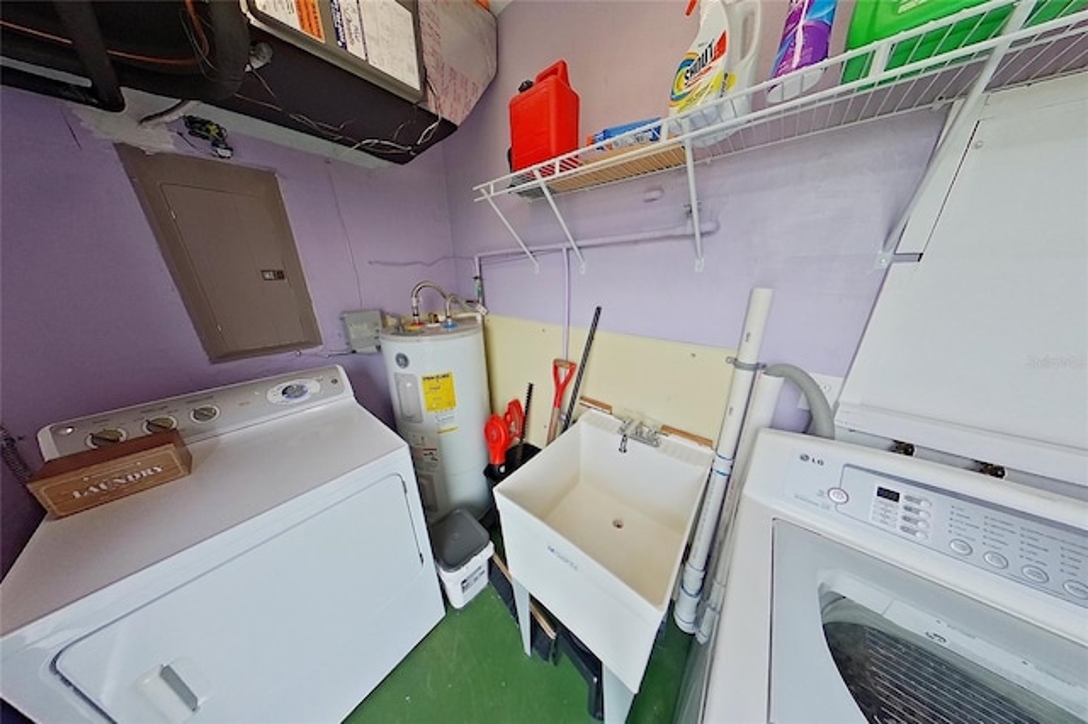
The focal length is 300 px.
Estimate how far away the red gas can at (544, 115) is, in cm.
104.6
